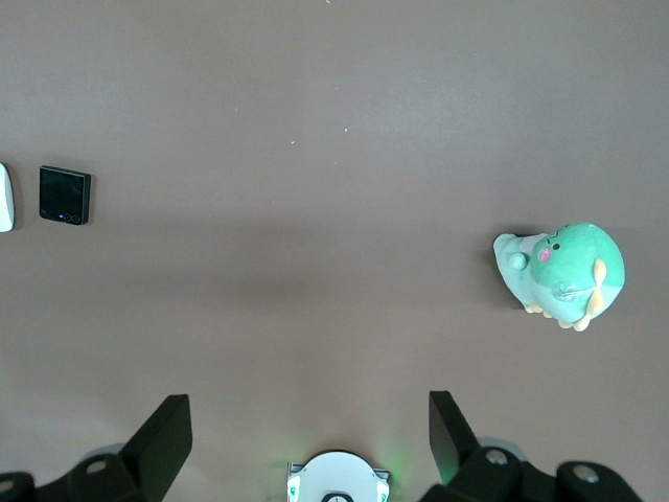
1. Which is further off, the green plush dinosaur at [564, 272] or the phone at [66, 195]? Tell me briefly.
The phone, by depth.
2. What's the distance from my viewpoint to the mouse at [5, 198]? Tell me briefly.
Close to 63.7 cm.
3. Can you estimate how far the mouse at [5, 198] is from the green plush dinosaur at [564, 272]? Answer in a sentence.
I get 82.1 cm.
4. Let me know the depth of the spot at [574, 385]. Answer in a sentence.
It's roughly 69.8 cm from the lens.
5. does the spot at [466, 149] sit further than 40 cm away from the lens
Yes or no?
yes
